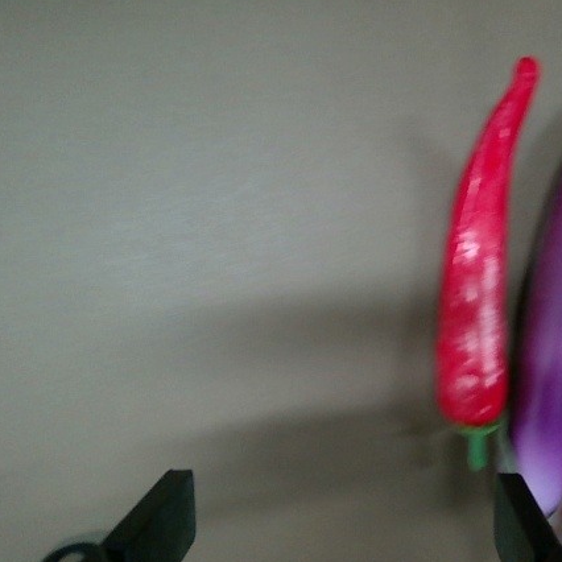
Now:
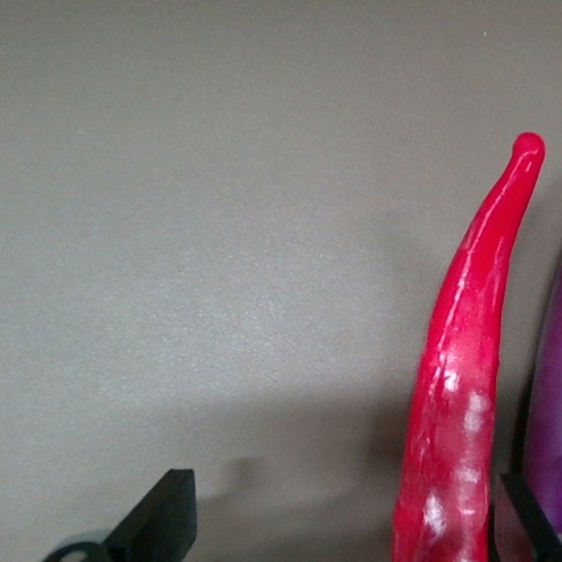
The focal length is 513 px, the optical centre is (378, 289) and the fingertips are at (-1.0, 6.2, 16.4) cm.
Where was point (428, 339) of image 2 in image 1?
[450, 225]
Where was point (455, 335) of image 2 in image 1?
[472, 220]
